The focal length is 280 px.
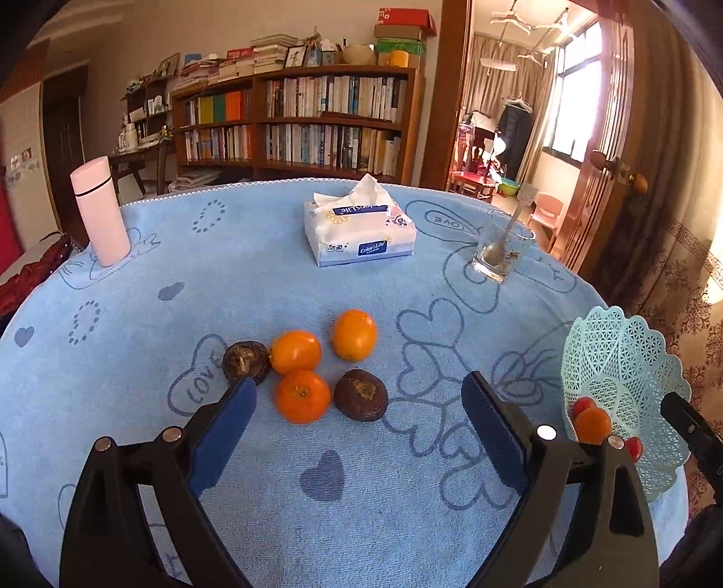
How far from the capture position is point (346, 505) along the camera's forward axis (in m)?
0.14

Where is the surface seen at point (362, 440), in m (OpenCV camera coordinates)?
(0.003, 0.101, 0.180)

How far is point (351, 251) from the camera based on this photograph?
0.31m

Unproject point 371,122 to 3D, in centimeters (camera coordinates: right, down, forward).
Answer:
(5.4, -76.2, 103.3)

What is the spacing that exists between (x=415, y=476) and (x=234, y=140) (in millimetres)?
1776

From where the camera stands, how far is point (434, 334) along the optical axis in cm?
25.7

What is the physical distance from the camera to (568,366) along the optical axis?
207 millimetres

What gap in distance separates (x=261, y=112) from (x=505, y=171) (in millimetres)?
3979

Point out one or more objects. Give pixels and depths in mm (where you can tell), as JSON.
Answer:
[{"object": "tissue pack", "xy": [359, 235], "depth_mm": 310}, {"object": "spoon", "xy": [501, 253], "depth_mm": 318}, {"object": "pink bottle", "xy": [99, 212]}]

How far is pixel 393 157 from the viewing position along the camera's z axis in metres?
1.10

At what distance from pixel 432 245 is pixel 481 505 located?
0.33m

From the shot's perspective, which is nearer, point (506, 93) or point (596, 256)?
point (596, 256)

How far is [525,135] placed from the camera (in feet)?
10.53

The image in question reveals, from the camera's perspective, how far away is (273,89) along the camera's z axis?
1.09 meters

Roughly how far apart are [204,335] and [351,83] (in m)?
1.25

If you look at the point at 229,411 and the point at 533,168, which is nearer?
the point at 229,411

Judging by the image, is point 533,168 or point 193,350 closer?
point 193,350

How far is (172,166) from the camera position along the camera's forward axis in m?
1.56
